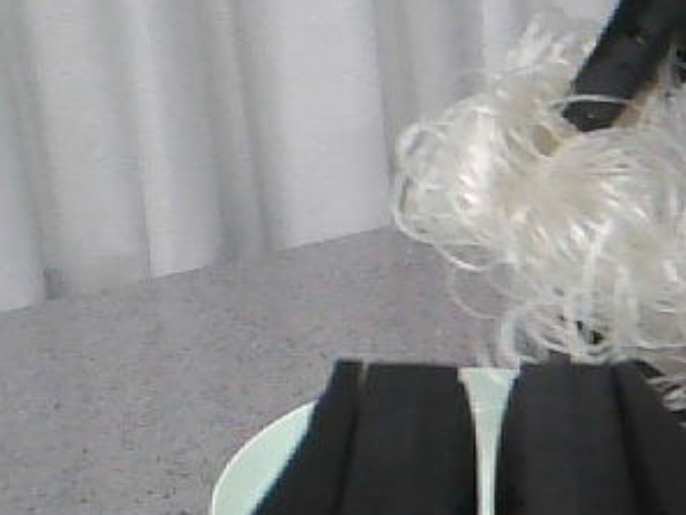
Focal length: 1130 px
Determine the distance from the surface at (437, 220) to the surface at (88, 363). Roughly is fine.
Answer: 303 millimetres
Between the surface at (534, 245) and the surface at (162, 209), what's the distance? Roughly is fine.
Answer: 424 millimetres
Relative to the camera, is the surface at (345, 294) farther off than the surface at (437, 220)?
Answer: Yes
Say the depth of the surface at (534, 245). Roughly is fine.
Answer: 409 millimetres
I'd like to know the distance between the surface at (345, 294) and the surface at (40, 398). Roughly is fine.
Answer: 192 millimetres
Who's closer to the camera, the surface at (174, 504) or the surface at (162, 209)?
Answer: The surface at (174, 504)
